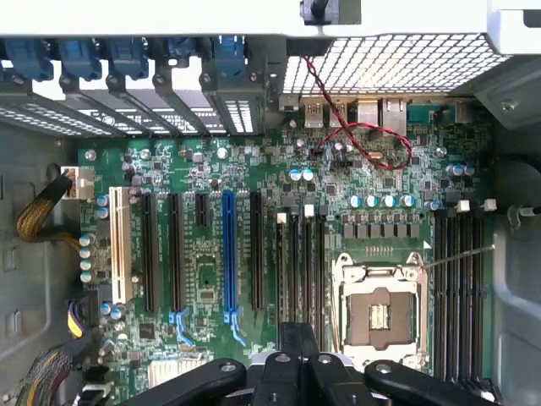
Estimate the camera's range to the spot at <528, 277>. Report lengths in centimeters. 23.2
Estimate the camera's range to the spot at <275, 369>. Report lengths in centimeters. 9.3
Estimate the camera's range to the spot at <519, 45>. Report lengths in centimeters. 12.1
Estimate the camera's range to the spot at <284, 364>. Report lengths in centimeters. 9.6
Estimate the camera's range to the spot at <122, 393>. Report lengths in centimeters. 25.9
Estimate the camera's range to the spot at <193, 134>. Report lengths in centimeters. 25.0
